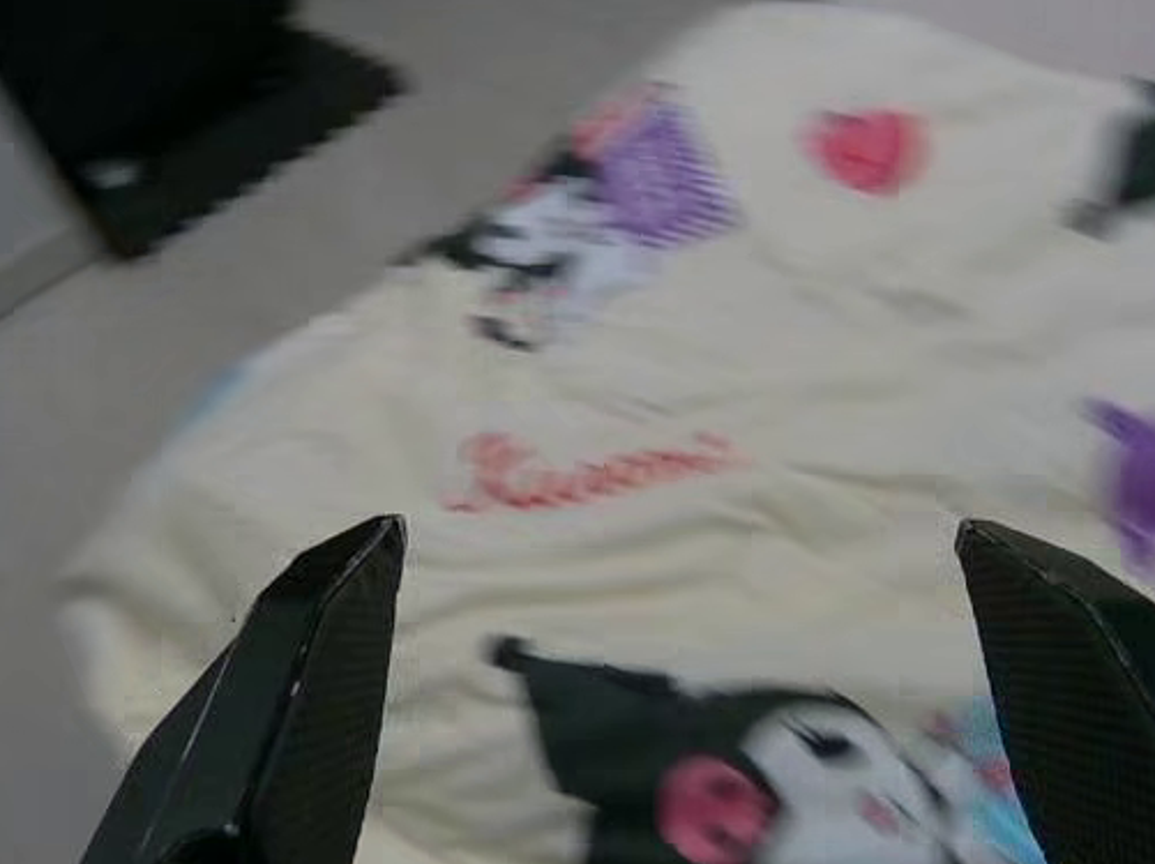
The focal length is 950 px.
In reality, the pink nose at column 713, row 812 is 4.1 cm wide.
